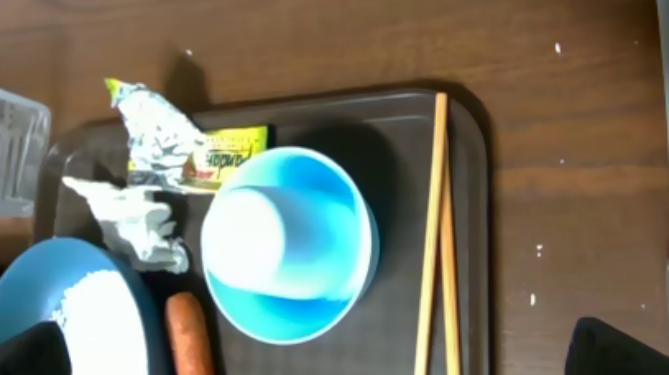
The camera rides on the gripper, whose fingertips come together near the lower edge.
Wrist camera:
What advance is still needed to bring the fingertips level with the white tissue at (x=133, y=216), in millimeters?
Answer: Close to 302 millimeters.
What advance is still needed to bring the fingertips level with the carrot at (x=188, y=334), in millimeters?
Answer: Close to 222 millimeters.
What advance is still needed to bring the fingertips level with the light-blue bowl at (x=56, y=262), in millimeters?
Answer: Close to 303 millimeters.
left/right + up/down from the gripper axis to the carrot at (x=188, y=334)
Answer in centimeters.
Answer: Aligning the claw with the carrot at (x=188, y=334) in the end effector's frame takes 8.5 centimeters left and 19.0 centimeters down.
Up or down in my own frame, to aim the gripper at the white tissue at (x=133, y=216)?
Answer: For pointing at the white tissue at (x=133, y=216), the required vertical shift in the gripper's own frame is down.
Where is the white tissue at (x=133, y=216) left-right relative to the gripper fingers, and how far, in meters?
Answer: 0.140 meters left or so.
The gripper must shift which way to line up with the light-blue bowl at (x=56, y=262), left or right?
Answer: Looks like left.
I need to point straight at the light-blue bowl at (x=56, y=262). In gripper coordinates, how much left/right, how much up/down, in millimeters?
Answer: Move the gripper 213 millimeters left and 186 millimeters down.
